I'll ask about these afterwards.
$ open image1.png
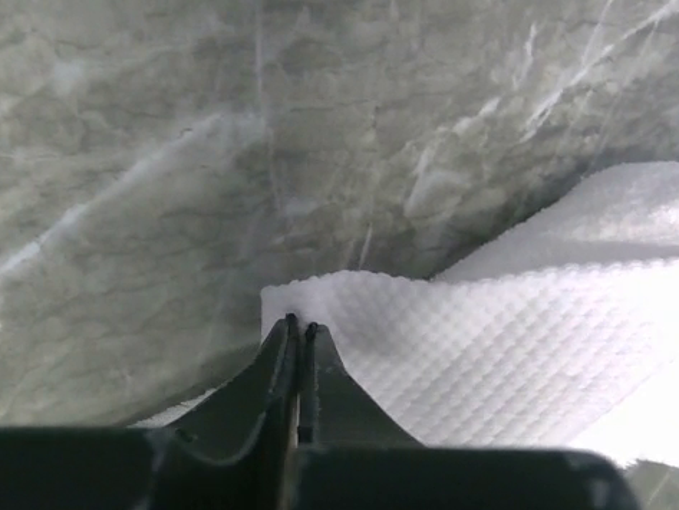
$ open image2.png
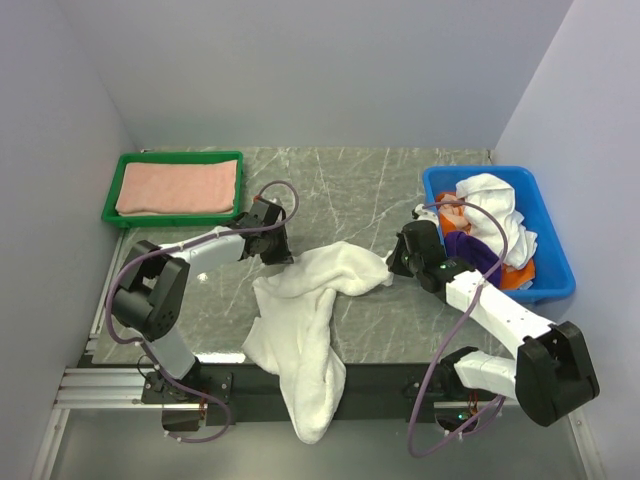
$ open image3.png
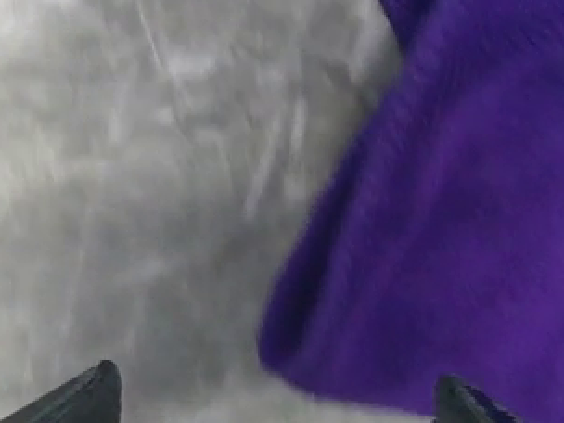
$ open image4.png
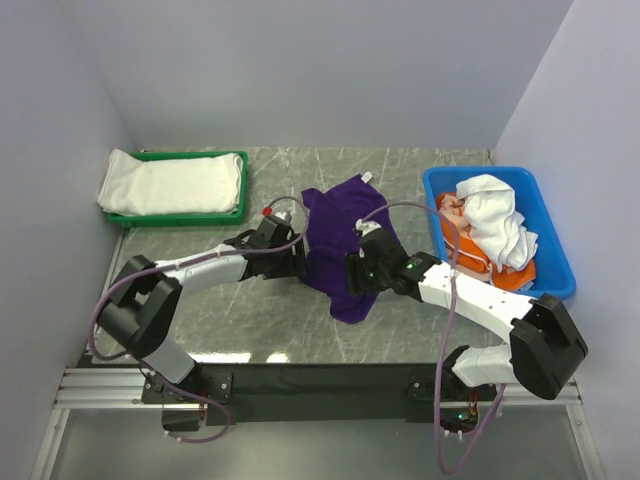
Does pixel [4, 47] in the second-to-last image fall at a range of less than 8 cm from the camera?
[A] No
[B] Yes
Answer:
A
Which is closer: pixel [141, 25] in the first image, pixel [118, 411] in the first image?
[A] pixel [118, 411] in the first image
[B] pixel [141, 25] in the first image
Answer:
B
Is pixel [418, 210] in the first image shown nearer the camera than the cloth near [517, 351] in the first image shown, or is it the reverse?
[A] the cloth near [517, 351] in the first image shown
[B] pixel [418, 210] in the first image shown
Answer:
A
